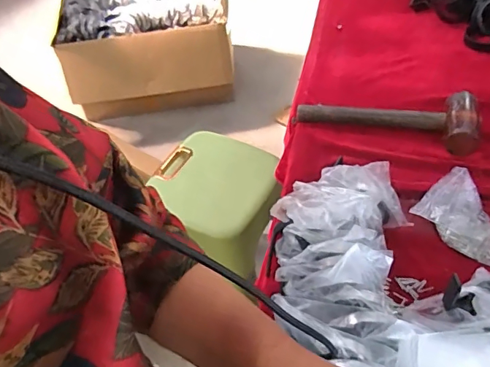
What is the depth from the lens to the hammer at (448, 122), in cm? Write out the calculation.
Opposite edges: (294, 120), (477, 105)
Physical size across the view ≈ 30.9 cm
Apparent size = √((477 − 294)² + (120 − 105)²) = 184 px
Focal length ≈ 450 px
Distance from the camera = focal length × physical size ÷ apparent size = 450 × 30.9 ÷ 184 = 75.6 cm
